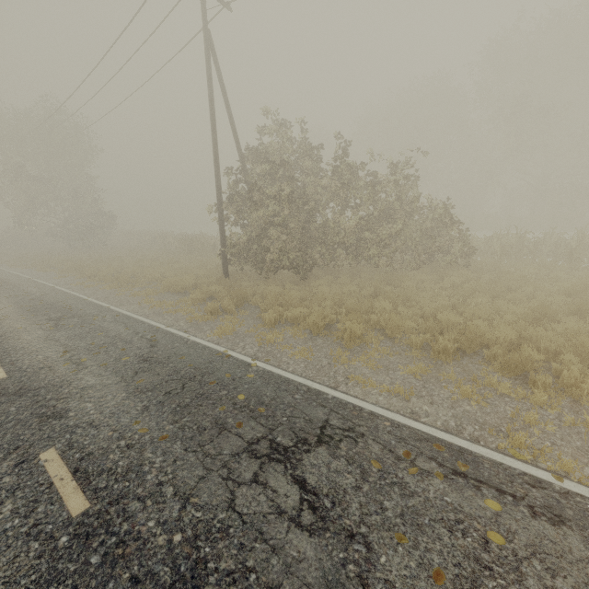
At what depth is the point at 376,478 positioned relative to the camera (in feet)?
11.8

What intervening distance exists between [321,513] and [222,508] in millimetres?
1111

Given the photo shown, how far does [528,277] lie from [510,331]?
20.0ft

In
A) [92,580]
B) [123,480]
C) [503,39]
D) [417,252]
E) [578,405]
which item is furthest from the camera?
[503,39]

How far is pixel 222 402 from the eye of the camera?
5.19 meters

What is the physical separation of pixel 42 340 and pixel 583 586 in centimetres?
1127

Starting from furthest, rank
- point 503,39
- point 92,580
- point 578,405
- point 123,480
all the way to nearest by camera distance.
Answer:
point 503,39 → point 578,405 → point 123,480 → point 92,580

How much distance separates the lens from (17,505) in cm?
348

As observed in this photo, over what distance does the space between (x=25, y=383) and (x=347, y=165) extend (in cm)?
1261

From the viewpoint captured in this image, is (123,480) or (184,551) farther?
(123,480)

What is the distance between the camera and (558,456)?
3.94 metres

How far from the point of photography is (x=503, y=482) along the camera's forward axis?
3.49m

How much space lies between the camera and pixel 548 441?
4.25 meters

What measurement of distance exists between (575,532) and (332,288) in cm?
894

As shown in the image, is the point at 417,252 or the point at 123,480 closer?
the point at 123,480

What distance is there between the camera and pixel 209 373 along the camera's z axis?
6199mm

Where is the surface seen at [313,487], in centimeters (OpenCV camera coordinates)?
(22, 230, 351)

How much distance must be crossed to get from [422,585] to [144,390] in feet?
16.7

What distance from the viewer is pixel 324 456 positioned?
3945mm

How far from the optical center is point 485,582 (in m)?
2.56

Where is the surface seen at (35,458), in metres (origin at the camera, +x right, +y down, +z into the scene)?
(-3.65, 2.31, 4.15)

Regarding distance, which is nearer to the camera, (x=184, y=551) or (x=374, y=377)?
(x=184, y=551)

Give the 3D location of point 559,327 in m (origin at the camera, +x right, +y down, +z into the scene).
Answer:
(6.44, 0.80, 7.17)
